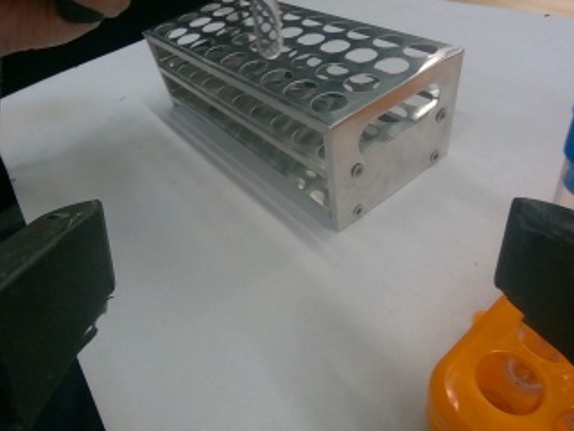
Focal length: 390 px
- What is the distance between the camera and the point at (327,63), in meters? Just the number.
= 0.230
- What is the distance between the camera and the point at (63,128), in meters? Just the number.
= 0.387
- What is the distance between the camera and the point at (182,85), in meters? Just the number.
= 0.325
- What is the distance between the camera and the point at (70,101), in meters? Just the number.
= 0.427
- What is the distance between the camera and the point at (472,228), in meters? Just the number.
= 0.222
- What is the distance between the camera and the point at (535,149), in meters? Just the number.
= 0.260
